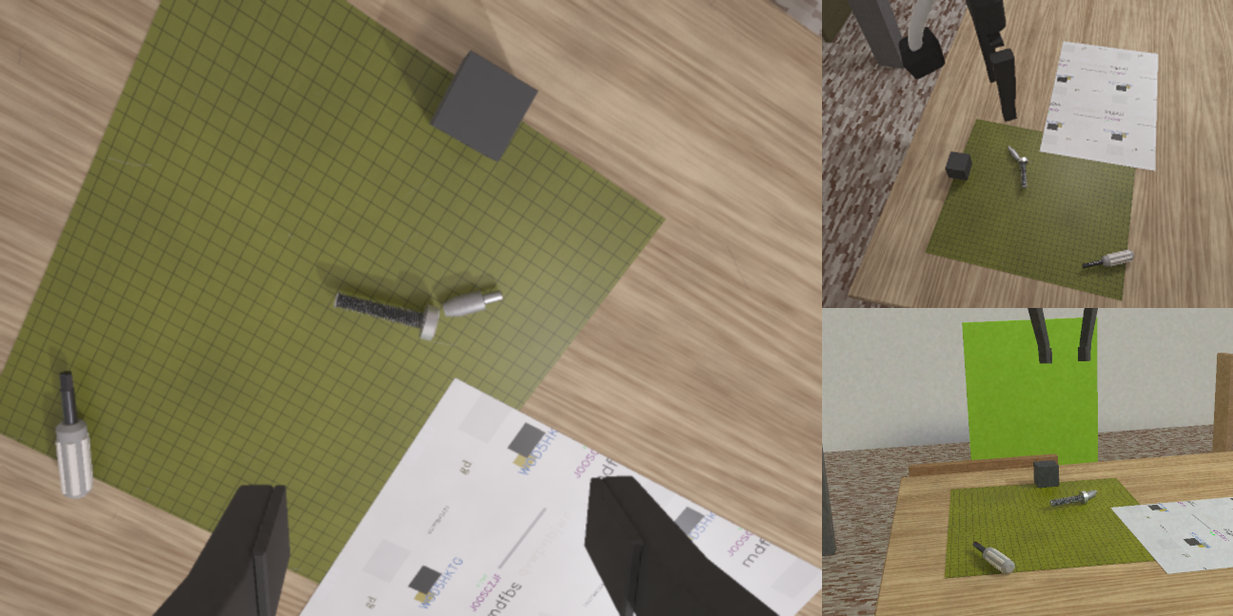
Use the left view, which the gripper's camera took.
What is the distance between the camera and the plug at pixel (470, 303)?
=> 301 mm.
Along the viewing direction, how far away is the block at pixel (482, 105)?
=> 247 mm.
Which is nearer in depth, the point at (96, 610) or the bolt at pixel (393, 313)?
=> The bolt at pixel (393, 313).
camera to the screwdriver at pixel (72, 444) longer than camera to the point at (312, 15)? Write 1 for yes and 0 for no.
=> 1
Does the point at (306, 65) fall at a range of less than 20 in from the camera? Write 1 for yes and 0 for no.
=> 1
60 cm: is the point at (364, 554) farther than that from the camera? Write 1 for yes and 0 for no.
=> 0
